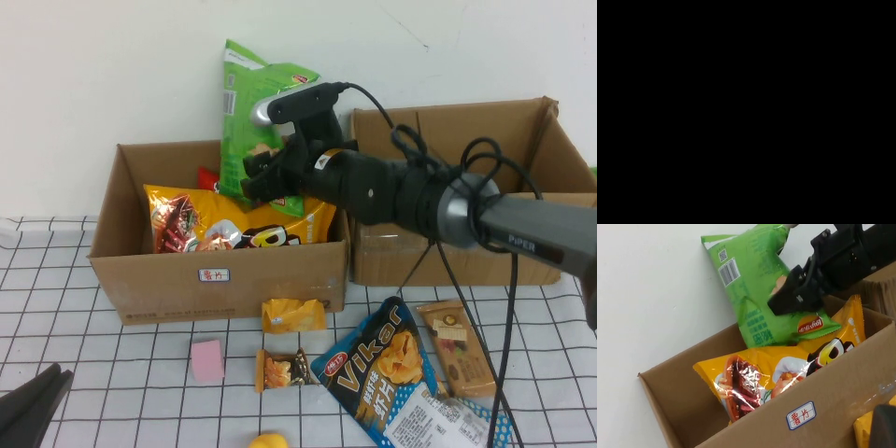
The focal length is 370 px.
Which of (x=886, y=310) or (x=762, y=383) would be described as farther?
(x=886, y=310)

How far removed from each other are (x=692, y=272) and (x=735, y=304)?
0.308 feet

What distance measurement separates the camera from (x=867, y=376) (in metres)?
0.459

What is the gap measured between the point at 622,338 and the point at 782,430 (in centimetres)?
27.0

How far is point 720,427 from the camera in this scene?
0.616 m

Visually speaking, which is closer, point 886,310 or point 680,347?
point 886,310

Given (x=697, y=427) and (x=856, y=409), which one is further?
(x=697, y=427)

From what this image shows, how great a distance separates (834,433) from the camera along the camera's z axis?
46.9 cm

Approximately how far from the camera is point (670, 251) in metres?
0.531

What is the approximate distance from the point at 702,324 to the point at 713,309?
29 millimetres

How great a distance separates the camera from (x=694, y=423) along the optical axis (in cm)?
61.9

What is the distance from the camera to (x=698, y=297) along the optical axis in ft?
1.871

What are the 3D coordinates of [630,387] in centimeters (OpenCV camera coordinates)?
(-17.7, 7.9, 56.9)

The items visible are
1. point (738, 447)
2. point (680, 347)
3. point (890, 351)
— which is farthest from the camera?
point (680, 347)

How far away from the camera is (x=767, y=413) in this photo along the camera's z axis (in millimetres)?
408

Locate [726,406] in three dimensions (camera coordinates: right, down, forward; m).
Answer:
(-0.023, 0.083, 0.434)

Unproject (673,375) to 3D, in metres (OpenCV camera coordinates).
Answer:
(-0.113, 0.062, 0.578)

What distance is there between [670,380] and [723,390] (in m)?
0.171

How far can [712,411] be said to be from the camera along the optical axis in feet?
2.057

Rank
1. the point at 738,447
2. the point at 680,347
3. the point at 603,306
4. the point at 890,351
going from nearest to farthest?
the point at 738,447
the point at 890,351
the point at 603,306
the point at 680,347

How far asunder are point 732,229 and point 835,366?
0.268 meters

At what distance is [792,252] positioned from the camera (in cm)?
61.8

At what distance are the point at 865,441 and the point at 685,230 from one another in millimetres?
374
